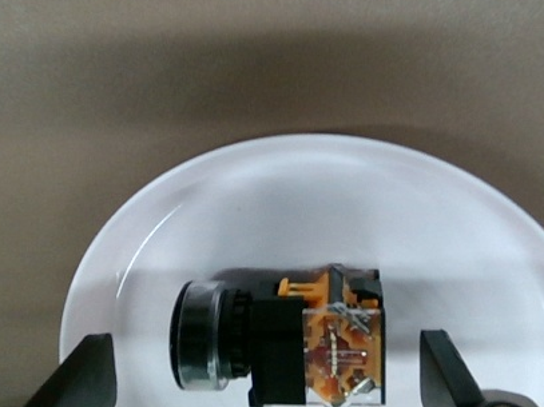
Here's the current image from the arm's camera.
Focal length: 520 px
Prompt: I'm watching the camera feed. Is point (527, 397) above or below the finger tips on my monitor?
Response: below

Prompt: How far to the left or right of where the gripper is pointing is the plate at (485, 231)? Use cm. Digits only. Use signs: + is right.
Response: 7.0

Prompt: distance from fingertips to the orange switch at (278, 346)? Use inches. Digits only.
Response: 0.3

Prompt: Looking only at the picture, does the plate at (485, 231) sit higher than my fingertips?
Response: yes

